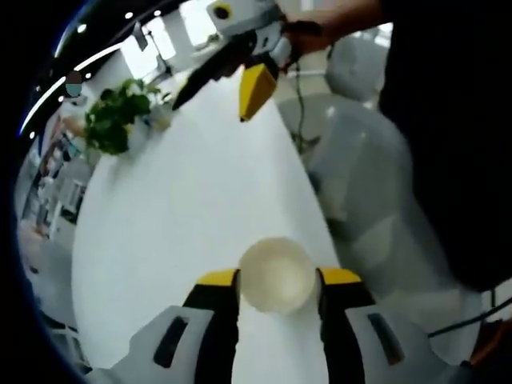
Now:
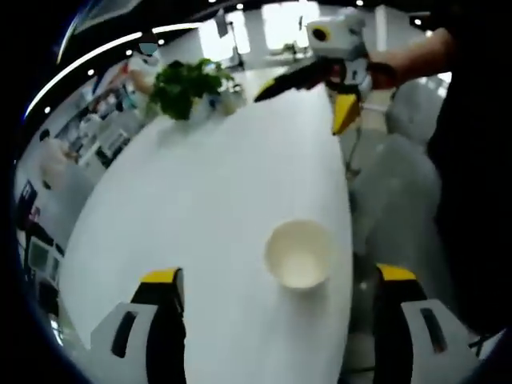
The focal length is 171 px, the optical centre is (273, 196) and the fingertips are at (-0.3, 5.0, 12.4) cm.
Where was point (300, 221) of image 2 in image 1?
[268, 237]
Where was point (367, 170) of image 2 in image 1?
[325, 138]
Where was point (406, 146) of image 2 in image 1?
[357, 109]
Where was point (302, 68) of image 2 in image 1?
[213, 56]
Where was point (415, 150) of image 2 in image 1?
[369, 111]
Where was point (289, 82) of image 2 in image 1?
[203, 75]
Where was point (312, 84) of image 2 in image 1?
[232, 69]
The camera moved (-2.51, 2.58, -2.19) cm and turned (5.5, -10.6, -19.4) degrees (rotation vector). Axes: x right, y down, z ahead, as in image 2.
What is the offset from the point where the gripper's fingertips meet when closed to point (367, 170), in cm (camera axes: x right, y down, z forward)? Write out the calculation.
In image 1: (325, 138)
Lens distortion: too large to triangulate
Depth by eye ≈ 28.9 cm
Right of the camera ≈ 18.0 cm
Down from the camera ≈ -5.0 cm
From the fingertips = (right, down, depth) − fingertips = (18.0, -5.0, 28.9) − (-0.3, 5.0, 12.4) = (18.3, -10.0, 16.5) cm
Between the fingers? no
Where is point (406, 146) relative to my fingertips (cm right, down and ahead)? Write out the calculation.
In image 1: (357, 109)
Lens distortion: too large to triangulate
Depth by eye ≈ 20.1 cm
Right of the camera ≈ 21.0 cm
Down from the camera ≈ -8.1 cm
From the fingertips = (right, down, depth) − fingertips = (21.0, -8.1, 20.1) − (-0.3, 5.0, 12.4) = (21.3, -13.1, 7.7) cm
Between the fingers? no
